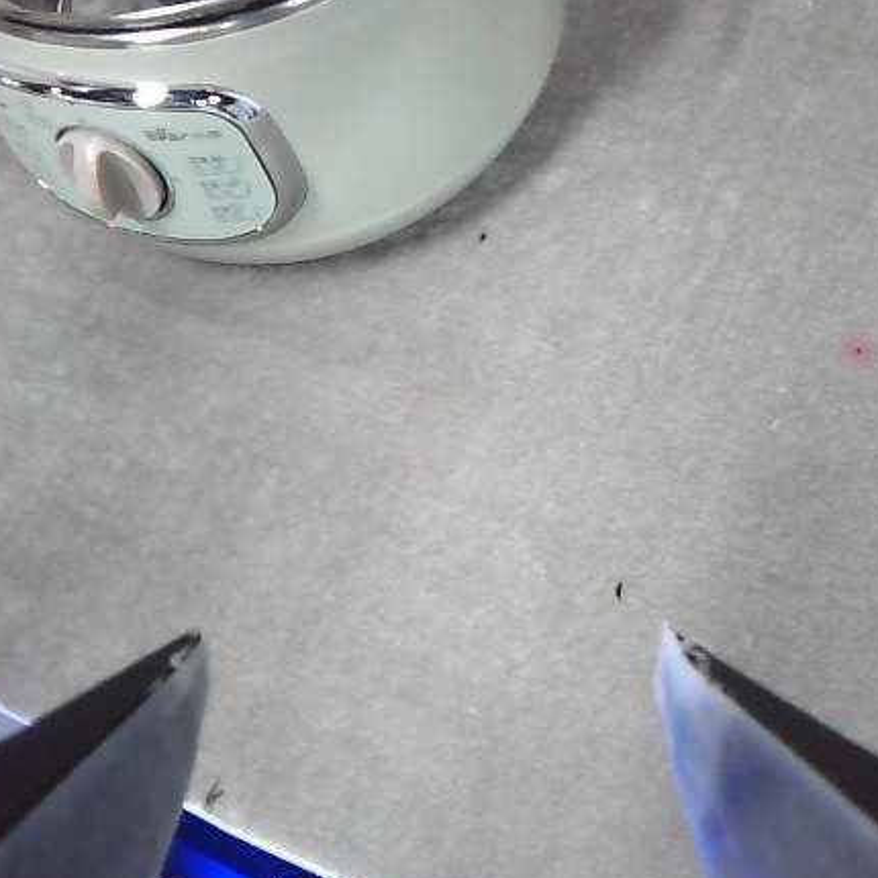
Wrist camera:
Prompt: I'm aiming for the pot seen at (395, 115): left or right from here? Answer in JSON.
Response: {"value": "left"}

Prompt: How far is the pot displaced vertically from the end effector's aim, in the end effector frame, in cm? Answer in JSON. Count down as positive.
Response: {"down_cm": -7.4}

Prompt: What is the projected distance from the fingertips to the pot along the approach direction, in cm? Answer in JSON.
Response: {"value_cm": 23.4}

